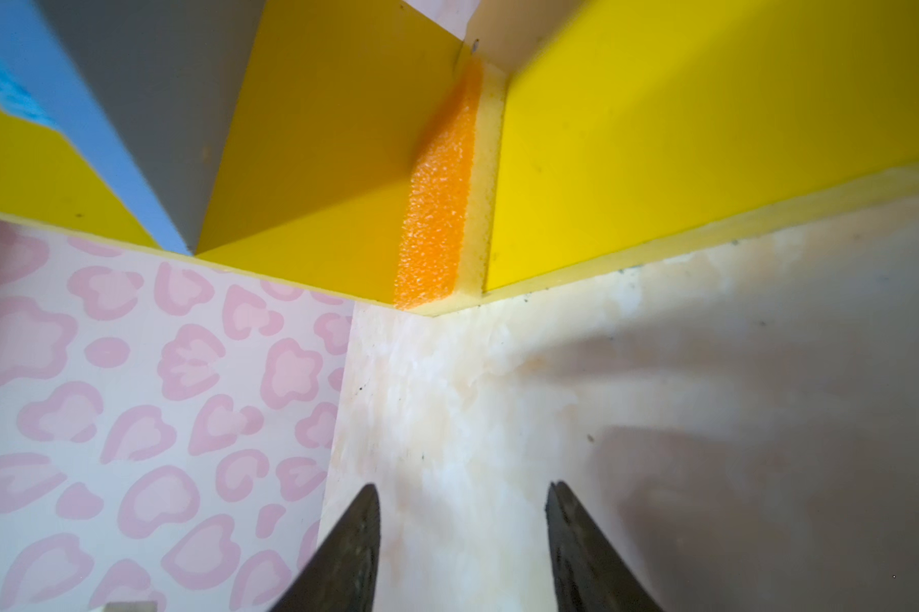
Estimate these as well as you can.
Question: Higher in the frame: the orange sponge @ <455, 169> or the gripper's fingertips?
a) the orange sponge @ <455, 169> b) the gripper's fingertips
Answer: a) the orange sponge @ <455, 169>

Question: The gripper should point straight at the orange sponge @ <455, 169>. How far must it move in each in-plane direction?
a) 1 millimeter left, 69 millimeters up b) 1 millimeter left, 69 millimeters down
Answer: a) 1 millimeter left, 69 millimeters up

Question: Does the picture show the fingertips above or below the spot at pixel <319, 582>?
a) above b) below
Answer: a) above

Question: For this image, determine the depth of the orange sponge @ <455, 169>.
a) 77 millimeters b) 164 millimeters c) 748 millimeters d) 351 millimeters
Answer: b) 164 millimeters

